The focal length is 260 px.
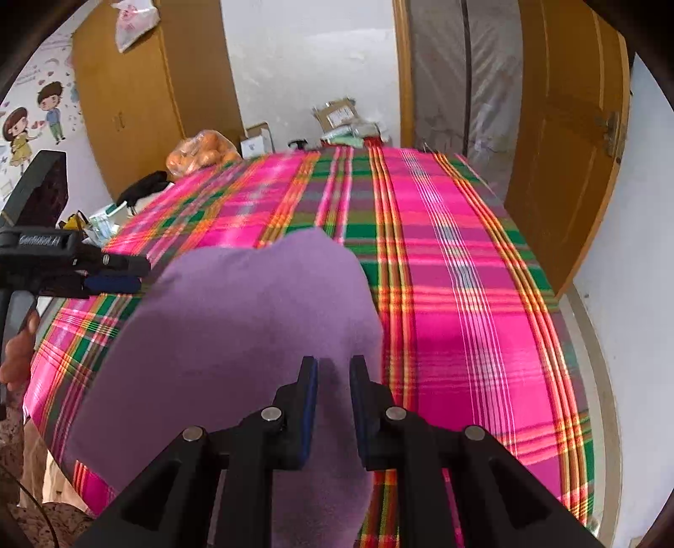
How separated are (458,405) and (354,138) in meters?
1.22

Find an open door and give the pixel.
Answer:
(565,147)

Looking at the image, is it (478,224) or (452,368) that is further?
(478,224)

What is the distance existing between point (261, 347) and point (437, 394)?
0.12 meters

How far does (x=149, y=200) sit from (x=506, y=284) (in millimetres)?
1039

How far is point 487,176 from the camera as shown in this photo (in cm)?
147.4

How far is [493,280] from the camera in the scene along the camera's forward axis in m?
0.23

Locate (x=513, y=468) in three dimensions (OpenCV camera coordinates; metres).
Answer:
(0.049, 0.047, 0.046)

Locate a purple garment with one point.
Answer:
(236,320)

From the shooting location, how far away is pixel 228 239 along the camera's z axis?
318mm

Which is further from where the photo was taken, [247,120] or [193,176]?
[247,120]

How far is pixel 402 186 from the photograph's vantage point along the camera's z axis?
37.8 cm

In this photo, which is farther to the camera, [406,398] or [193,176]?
[193,176]

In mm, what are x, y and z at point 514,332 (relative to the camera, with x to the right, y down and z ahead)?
(156, 31, 183)

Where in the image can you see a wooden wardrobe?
[139,84]

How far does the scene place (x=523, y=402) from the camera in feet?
0.47

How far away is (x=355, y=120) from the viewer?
1.07 m

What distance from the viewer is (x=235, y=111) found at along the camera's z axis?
1168mm

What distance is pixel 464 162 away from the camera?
46.2 cm

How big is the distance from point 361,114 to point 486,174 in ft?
3.27
